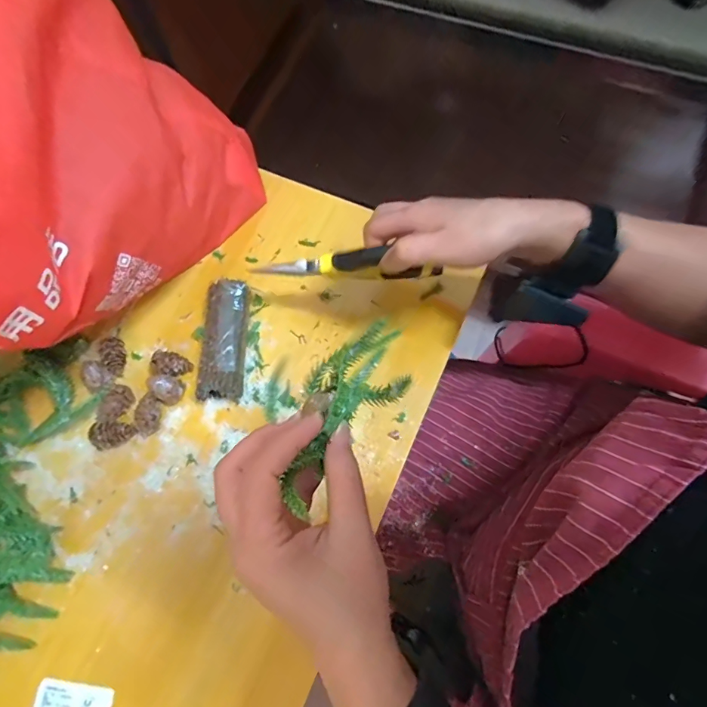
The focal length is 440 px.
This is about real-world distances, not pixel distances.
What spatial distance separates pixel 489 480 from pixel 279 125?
0.612 meters

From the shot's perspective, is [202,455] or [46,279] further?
[202,455]

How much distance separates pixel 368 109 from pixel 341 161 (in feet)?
0.371

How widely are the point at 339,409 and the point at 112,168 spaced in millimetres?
257

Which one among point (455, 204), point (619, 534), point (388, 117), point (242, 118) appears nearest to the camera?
point (619, 534)

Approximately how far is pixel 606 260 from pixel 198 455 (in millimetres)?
358

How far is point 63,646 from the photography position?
1.119 ft

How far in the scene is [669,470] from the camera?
8.32 inches

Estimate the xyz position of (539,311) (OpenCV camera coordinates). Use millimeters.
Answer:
(147, -33, 345)

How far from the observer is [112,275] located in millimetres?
332

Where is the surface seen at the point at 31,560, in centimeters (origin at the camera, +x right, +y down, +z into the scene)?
(-25.3, 16.2, 34.2)

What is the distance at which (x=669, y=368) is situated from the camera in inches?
15.37

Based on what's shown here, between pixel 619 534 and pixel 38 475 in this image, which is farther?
pixel 38 475

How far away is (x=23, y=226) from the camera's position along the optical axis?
9.69 inches

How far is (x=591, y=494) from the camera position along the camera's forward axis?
0.767 ft

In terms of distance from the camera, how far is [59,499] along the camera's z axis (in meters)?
0.374

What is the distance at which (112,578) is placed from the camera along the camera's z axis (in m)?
0.354

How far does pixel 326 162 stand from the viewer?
2.399 ft

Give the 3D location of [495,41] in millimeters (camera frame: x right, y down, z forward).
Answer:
(152, -333, 465)

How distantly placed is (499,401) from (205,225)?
0.330m

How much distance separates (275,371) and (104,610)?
23.3 centimetres

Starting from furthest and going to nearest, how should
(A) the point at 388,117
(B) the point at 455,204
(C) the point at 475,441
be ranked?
1. (A) the point at 388,117
2. (C) the point at 475,441
3. (B) the point at 455,204

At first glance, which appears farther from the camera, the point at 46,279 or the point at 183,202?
the point at 183,202
